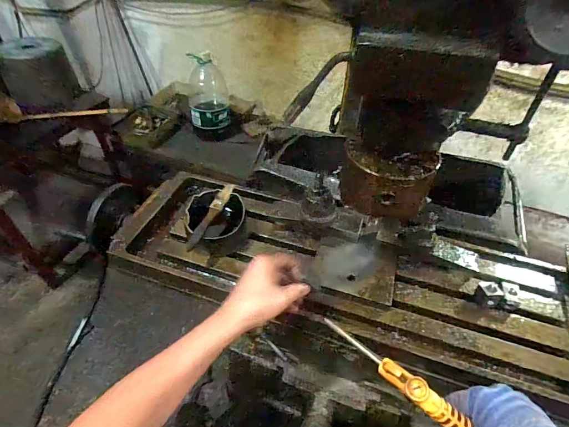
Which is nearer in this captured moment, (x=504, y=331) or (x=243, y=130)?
(x=504, y=331)

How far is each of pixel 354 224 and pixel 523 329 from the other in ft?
0.947

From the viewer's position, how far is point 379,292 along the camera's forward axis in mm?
510

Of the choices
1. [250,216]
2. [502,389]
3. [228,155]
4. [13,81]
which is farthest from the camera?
[228,155]

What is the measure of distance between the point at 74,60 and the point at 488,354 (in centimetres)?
225.9

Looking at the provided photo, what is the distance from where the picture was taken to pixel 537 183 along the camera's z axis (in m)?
1.615

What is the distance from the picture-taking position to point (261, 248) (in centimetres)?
61.1

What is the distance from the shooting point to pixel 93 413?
0.298 m

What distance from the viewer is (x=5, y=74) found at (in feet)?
3.880

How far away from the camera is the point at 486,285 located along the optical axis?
511 mm

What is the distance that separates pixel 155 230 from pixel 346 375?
1.468ft

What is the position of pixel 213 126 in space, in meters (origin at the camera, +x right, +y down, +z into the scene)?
(-0.310, -0.383, 1.485)

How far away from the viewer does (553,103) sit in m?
1.366

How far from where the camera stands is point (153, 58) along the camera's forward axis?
1957 millimetres

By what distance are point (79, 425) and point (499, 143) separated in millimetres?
1779

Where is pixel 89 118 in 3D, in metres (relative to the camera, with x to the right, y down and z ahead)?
(-0.869, -0.424, 1.508)

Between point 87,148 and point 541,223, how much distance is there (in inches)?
88.27

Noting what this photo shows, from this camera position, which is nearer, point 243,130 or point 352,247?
point 352,247

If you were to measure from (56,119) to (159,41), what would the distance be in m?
0.852

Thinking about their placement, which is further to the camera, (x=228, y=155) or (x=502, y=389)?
(x=228, y=155)

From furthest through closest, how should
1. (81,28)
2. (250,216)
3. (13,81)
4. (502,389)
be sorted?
(81,28)
(13,81)
(250,216)
(502,389)

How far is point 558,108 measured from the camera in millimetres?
1370

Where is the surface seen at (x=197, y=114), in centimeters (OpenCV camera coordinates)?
(-38.1, -43.2, 147.6)
